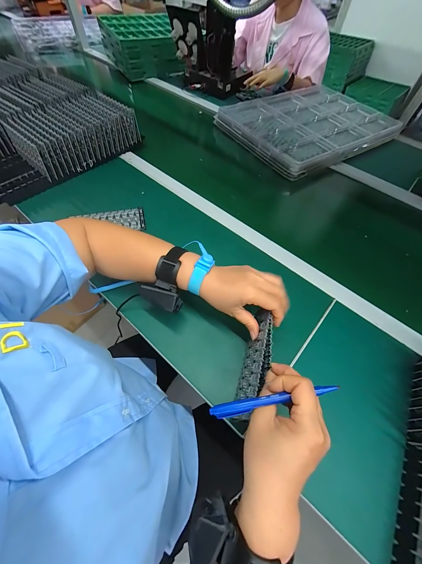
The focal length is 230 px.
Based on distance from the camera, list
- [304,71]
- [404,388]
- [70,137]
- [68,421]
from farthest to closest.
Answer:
[304,71], [70,137], [404,388], [68,421]

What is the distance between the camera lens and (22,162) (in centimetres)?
59.0

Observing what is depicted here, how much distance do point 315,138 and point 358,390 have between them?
2.405 feet

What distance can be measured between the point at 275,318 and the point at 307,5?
1352 mm

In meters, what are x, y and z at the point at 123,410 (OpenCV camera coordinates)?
(-0.097, 0.143, 0.251)

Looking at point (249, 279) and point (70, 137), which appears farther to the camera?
point (70, 137)

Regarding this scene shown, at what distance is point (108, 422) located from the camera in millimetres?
227

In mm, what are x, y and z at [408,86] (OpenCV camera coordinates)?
(1574, -1556, 1799)

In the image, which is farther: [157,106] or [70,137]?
[157,106]

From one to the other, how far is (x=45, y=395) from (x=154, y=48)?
1.305 m

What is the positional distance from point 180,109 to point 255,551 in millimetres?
1327

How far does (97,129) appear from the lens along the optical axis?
1.921ft

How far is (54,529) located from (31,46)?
6.124 feet

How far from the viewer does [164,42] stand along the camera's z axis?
94.6 cm

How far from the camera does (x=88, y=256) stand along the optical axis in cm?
36.9

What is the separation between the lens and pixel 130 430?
24.1 centimetres

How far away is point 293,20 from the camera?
963 millimetres

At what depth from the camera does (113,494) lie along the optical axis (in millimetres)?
190

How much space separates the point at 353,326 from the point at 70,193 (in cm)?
71.6

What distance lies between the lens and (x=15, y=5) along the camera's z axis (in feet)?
4.648

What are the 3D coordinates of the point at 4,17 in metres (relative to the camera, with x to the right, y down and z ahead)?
(-1.331, -1.699, 1.456)

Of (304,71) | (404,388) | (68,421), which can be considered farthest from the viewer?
(304,71)

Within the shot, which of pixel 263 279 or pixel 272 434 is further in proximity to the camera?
pixel 263 279
